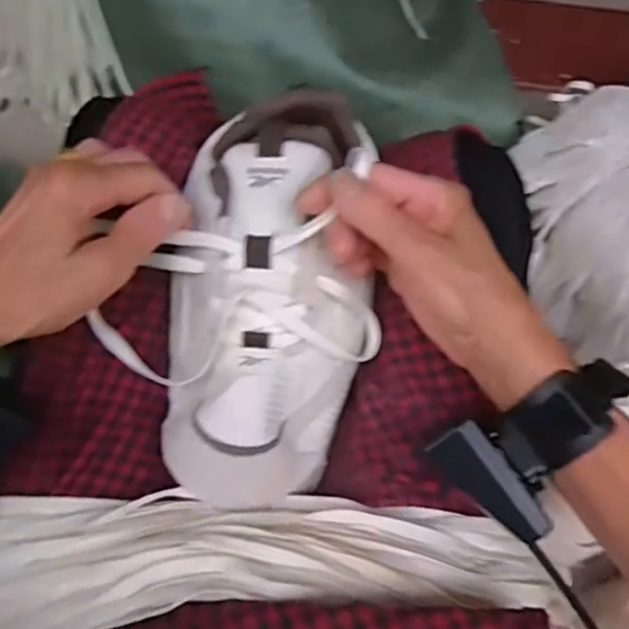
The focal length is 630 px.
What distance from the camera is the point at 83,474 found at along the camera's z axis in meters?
0.364

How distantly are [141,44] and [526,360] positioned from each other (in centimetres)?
65.1

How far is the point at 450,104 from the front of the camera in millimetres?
796

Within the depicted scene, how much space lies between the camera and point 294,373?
1.177ft

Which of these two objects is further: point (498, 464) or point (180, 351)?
point (180, 351)

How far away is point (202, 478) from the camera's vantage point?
358 mm

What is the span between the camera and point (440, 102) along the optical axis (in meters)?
0.795

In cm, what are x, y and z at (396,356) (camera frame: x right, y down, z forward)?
(5.0, 2.5, 38.1)

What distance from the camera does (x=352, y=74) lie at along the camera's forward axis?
0.761 meters

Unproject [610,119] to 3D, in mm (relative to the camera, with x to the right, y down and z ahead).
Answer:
(371, -246, 785)

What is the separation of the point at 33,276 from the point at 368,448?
21.4 cm

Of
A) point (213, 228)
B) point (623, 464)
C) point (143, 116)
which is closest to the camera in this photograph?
point (623, 464)

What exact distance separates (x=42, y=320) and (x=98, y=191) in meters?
0.070

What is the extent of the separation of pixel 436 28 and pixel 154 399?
0.789 meters

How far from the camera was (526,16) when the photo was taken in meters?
0.966

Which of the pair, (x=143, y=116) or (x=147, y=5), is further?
(x=147, y=5)

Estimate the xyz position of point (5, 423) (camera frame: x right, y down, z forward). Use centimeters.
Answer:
(-15.5, 5.5, 31.5)

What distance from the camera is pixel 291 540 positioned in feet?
1.078

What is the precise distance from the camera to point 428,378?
369mm

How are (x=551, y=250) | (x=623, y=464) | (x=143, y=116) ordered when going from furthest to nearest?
(x=551, y=250), (x=143, y=116), (x=623, y=464)

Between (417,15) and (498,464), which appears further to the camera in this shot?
(417,15)

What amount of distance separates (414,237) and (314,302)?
7.6 centimetres

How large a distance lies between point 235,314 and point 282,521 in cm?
11.8
